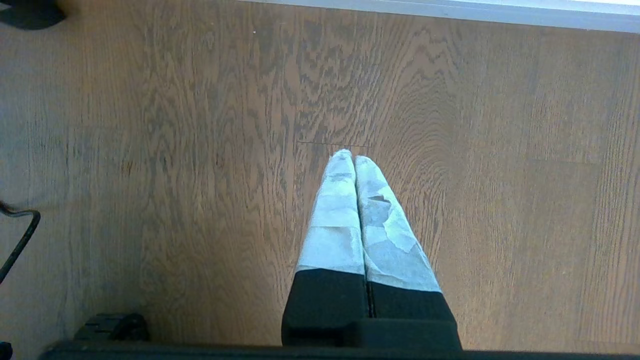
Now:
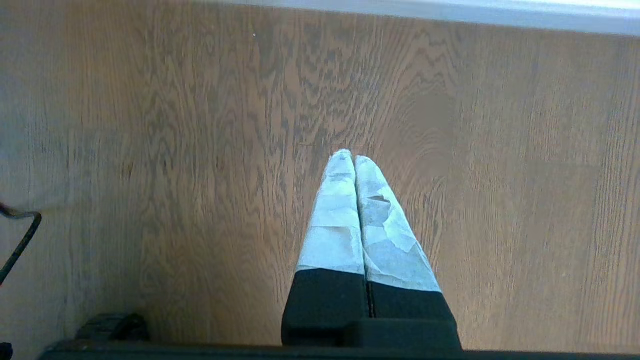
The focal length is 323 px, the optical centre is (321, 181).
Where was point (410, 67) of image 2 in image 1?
[410, 64]
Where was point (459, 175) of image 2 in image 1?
[459, 172]
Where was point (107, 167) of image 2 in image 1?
[106, 164]
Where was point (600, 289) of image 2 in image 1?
[600, 286]
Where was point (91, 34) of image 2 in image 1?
[90, 31]
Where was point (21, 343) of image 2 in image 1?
[21, 342]
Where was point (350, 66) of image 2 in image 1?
[350, 63]
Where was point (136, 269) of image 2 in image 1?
[135, 267]
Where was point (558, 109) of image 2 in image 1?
[559, 106]
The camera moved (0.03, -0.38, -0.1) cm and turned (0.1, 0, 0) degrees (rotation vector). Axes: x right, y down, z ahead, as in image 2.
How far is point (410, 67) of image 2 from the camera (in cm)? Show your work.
Match in image 1: (410, 64)
Lens distortion: small
Corrected for the turn = (410, 64) rotated by (-0.1, 0, 0) degrees = (410, 65)
Shift in y = 65 − 67 = -2 px, too small to triangulate
Depth ≈ 52.3 cm
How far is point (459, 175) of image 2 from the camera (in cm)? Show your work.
Match in image 1: (459, 172)
Lens distortion: small
Corrected for the turn = (459, 172) rotated by (-0.1, 0, 0) degrees = (459, 173)
Shift in y = 173 − 175 = -2 px, too small to triangulate
Depth ≈ 54.4 cm
